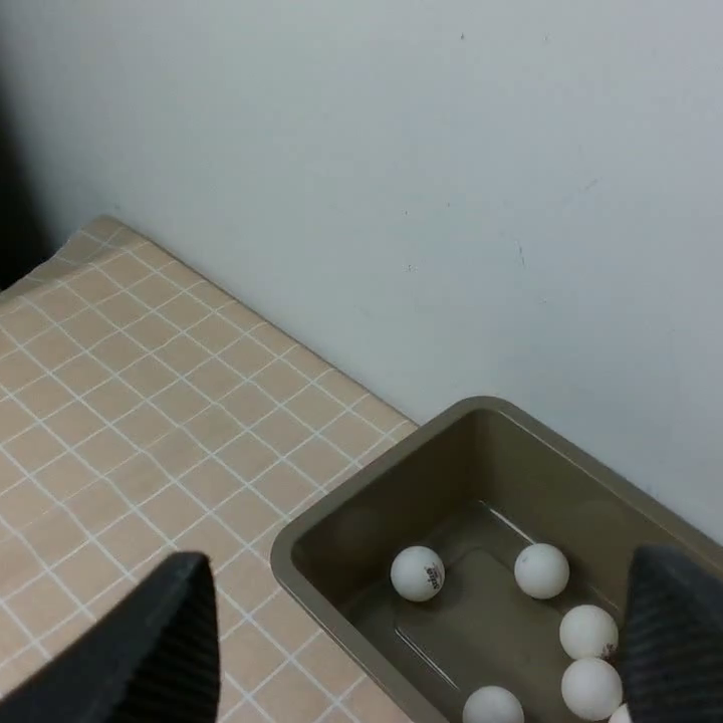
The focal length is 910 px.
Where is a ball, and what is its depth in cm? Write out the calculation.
Location: (416, 565)
Endpoints: (398, 593), (436, 554)
Size in pixels = sqrt((436 - 398)**2 + (593 - 554)**2) = 54 px
Real size ~ 4.0 cm
Distance = focal length * real size / size in pixels = 910 * 4.0 / 54 = 67.4 cm
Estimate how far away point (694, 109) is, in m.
0.461
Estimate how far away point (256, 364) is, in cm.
86.7
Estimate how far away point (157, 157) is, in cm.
89.8
